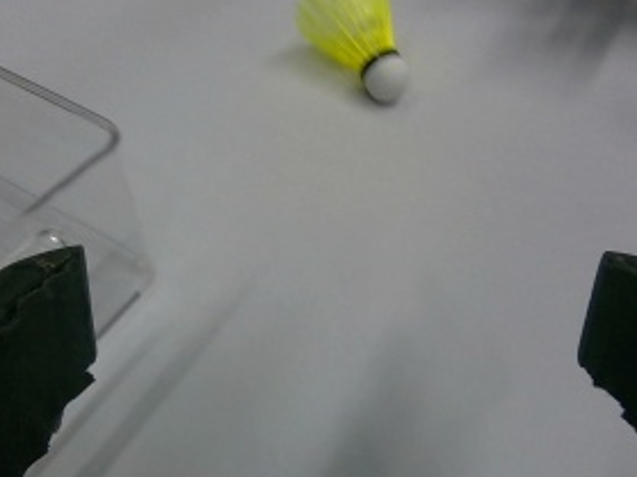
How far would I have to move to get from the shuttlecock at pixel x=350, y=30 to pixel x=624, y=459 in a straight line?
25.1 centimeters
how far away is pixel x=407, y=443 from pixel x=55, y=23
34.8 centimeters
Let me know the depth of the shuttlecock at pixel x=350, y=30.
29.8 centimeters
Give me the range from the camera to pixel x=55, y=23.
33.4 centimeters
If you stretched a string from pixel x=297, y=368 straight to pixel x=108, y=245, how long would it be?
10.1 centimeters
